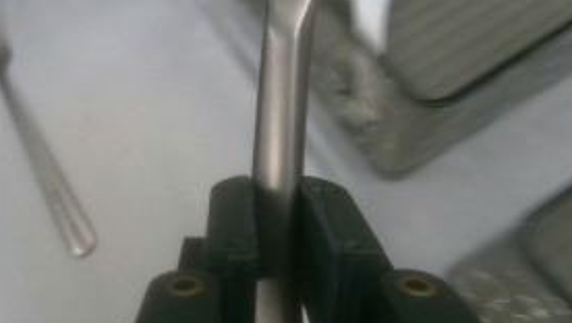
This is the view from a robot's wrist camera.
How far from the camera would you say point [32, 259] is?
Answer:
About 212 millimeters.
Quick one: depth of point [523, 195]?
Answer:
About 218 millimeters.
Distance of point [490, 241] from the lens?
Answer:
About 211 millimeters.
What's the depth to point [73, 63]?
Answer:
About 256 millimeters.
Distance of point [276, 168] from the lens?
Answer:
About 86 millimeters.
